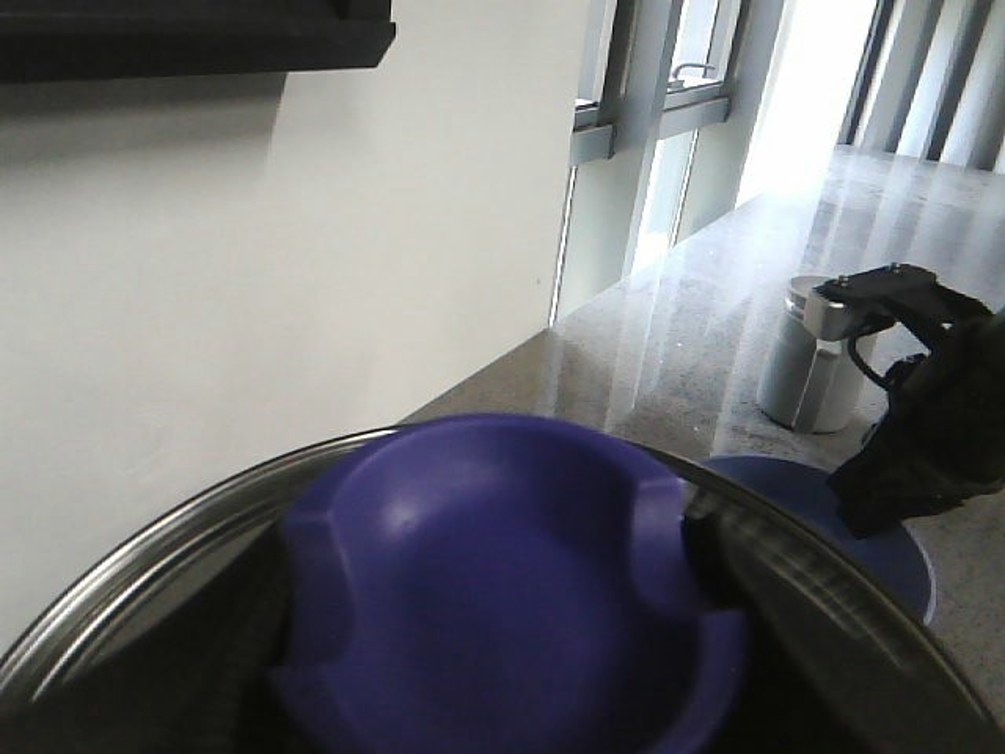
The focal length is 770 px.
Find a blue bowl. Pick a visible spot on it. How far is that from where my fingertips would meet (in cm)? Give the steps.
Where the fingertips would meet: pixel (501, 565), depth ≈ 11.6 cm
Blue bowl: pixel (497, 596), depth ≈ 10.0 cm
Forward = object depth - fingertip depth = 10.0 - 11.6 = -1.6 cm
Right of the fingertips ≈ 0.0 cm
Down from the fingertips ≈ -0.1 cm
Distance = √(forward² + right² + down²) = √((-1.6)² + 0.0² + (-0.1)²) = 1.6 cm
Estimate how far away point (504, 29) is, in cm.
60.6
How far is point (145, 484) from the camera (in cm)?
44.2
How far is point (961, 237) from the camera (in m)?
1.38
